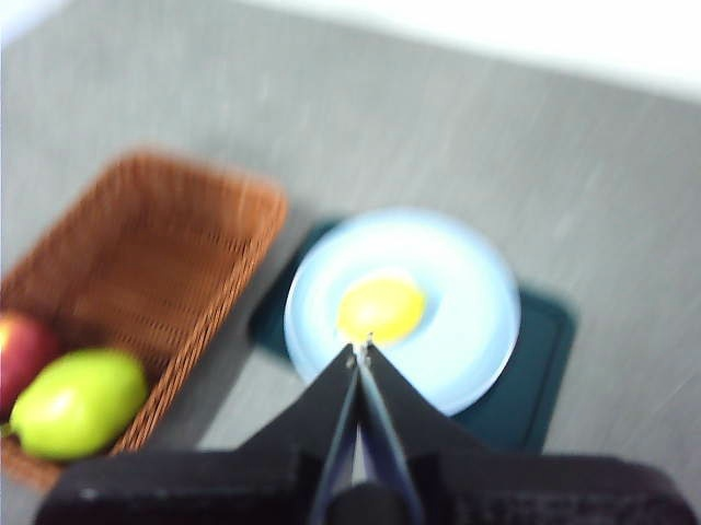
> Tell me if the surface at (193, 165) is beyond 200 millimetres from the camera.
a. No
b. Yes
b. Yes
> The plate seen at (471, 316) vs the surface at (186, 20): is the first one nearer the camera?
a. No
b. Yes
b. Yes
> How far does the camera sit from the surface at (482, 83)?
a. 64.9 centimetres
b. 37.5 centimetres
a. 64.9 centimetres
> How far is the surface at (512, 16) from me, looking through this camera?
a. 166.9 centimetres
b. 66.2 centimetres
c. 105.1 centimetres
b. 66.2 centimetres
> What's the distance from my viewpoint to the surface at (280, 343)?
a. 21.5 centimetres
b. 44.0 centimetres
b. 44.0 centimetres
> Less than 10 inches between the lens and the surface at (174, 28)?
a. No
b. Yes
a. No
